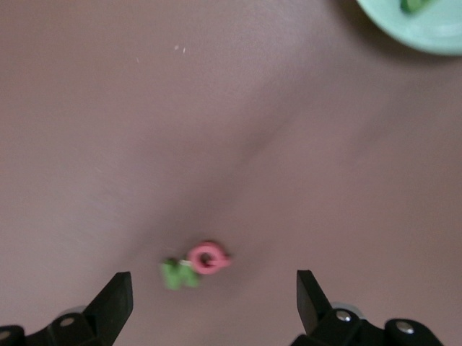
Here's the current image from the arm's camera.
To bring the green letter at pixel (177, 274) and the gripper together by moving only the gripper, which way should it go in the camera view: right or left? left
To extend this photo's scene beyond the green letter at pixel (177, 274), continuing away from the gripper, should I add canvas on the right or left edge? left
